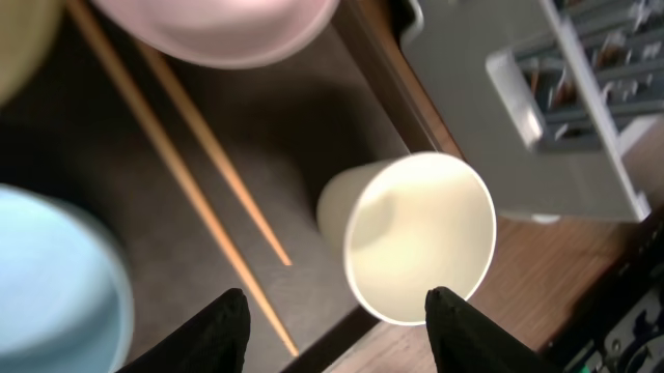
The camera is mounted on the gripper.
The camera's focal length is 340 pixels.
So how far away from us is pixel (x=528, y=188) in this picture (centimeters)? About 21.1 centimeters.
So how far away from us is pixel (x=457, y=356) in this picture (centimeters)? About 7.5 centimeters.
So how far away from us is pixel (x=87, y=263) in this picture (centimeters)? About 18.0 centimeters.
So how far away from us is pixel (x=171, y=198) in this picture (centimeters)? About 19.1 centimeters.
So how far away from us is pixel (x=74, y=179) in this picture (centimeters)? About 17.6 centimeters.
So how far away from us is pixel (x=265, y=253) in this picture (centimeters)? About 20.9 centimeters.
